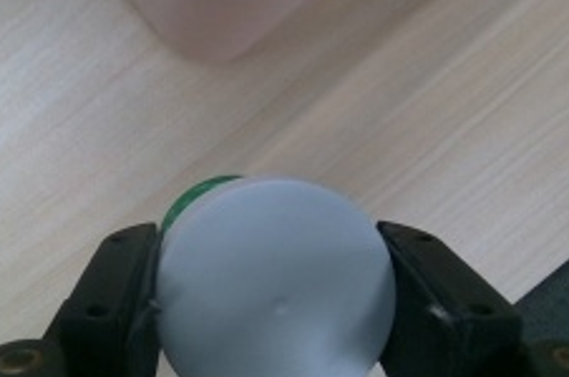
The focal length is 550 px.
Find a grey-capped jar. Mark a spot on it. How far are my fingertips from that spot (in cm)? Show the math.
Where the fingertips would meet: pixel (260, 267), depth ≈ 11.4 cm
Grey-capped jar: pixel (270, 292), depth ≈ 9.0 cm
Forward = object depth − fingertip depth = 9.0 − 11.4 = -2.4 cm
Right of the fingertips ≈ 0.0 cm
Down from the fingertips ≈ 0.3 cm
Distance = √(forward² + right² + down²) = √((-2.4)² + 0.0² + 0.3²) = 2.4 cm
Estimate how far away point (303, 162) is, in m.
0.233
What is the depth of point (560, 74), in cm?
24.4
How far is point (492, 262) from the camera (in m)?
0.254
